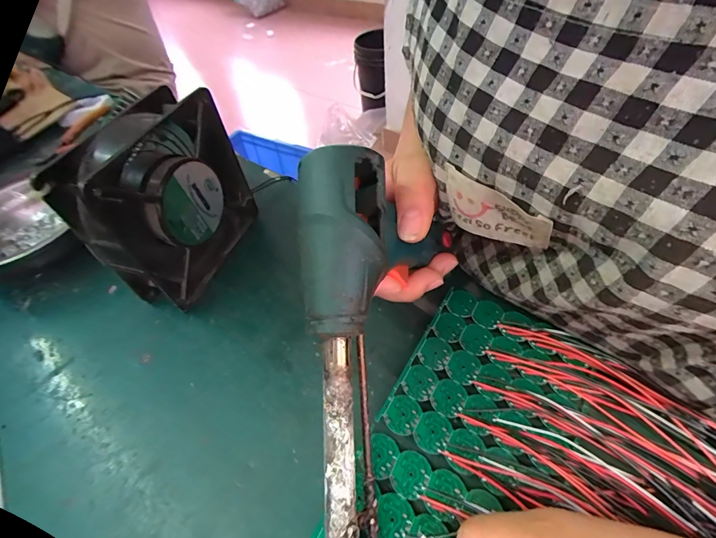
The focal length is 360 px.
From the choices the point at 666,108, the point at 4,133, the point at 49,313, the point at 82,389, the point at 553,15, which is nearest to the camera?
the point at 666,108

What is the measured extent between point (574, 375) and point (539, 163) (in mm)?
126

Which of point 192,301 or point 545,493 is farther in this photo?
point 192,301

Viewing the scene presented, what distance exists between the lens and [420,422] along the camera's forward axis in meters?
0.20

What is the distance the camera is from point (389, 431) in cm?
19.6

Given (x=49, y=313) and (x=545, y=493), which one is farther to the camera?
(x=49, y=313)

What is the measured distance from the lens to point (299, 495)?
0.19m

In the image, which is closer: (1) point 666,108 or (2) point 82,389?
(1) point 666,108

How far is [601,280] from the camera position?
0.15 metres

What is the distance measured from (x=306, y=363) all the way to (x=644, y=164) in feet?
0.66

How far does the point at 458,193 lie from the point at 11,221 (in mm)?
429

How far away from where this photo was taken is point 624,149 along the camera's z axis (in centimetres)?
12.5

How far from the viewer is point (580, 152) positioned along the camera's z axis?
0.441ft

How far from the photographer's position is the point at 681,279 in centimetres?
12.0

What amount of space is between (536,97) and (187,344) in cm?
25.4

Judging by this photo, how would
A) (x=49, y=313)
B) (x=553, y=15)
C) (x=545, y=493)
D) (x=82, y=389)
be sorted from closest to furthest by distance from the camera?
(x=553, y=15), (x=545, y=493), (x=82, y=389), (x=49, y=313)

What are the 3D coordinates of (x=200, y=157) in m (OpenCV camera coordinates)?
(-0.112, -0.079, 0.256)

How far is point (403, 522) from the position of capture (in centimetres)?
16.9

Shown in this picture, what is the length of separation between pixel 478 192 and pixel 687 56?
82mm

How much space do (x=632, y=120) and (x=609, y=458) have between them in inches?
6.25

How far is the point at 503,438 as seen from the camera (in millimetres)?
189

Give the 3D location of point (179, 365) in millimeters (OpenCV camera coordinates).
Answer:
(-124, 66, 249)

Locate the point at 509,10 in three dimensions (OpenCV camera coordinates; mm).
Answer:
(62, -105, 147)
